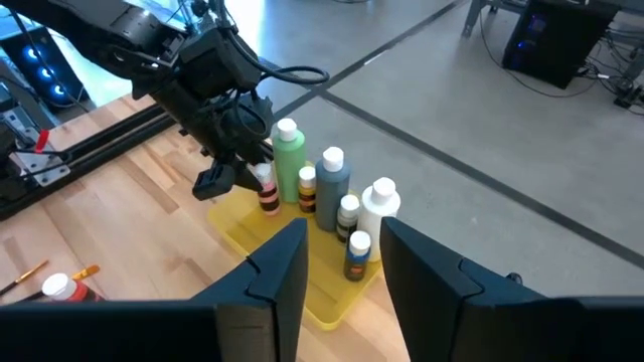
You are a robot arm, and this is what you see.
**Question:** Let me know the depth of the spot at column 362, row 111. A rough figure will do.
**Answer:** 7 feet.

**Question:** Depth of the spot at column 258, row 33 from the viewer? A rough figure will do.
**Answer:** 9 feet.

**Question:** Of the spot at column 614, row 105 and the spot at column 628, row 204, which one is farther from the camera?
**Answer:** The spot at column 614, row 105.

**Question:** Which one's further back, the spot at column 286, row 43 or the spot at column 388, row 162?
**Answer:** The spot at column 286, row 43.

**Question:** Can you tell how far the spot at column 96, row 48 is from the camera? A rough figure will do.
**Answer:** 1 foot.

